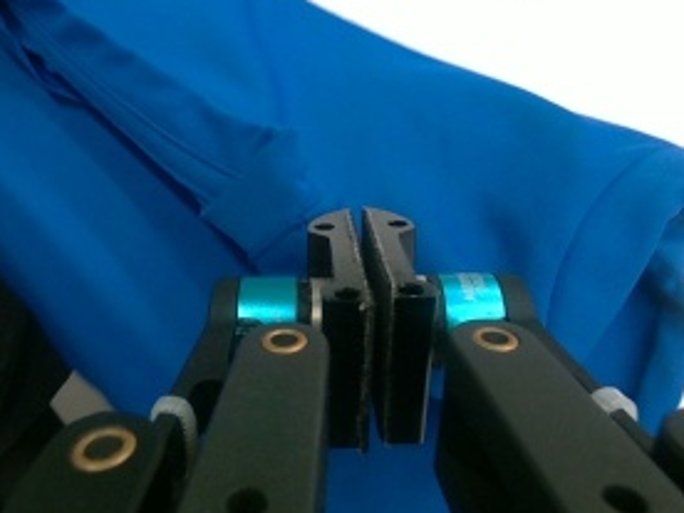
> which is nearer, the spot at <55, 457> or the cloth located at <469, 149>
spot at <55, 457>
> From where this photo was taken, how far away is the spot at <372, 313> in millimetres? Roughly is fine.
89
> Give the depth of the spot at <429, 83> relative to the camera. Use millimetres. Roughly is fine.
195
